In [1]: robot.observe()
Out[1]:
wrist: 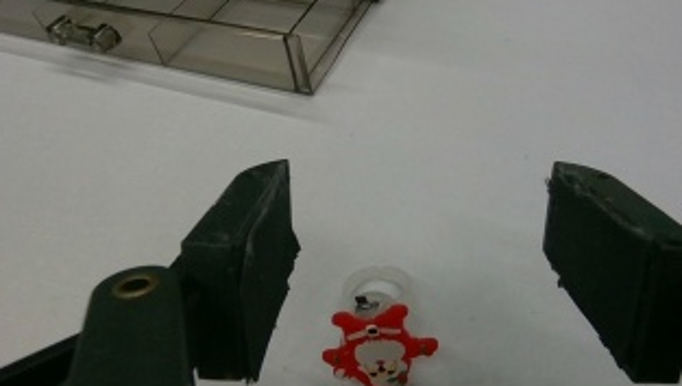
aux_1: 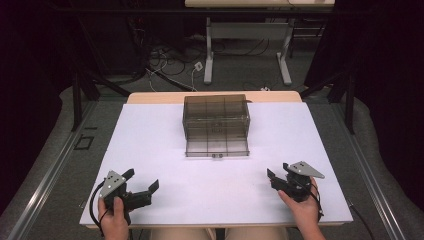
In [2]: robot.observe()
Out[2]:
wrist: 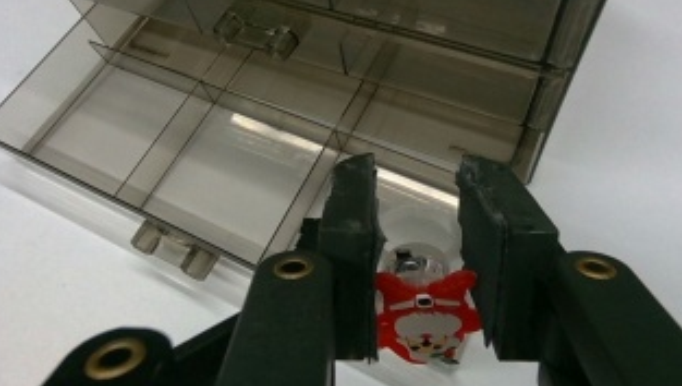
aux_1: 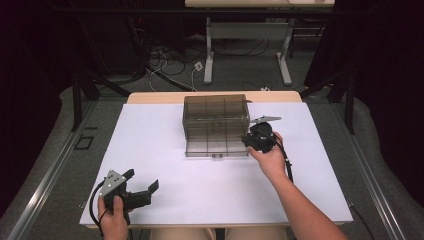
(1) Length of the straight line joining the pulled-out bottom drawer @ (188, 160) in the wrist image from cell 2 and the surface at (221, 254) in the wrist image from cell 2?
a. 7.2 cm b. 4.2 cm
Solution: a
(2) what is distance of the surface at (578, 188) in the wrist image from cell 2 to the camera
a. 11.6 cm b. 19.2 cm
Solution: b
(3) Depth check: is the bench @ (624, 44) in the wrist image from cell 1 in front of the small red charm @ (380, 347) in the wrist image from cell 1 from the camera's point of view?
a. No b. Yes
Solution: a
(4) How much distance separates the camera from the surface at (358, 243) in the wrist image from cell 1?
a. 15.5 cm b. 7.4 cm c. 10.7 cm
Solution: a
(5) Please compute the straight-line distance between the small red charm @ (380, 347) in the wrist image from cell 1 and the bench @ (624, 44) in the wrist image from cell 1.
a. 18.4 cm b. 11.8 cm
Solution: a
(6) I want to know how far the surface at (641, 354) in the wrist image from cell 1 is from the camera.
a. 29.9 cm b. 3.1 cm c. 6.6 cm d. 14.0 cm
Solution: c
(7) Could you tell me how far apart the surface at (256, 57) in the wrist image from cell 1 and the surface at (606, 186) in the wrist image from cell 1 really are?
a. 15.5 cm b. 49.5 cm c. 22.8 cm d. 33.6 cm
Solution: a
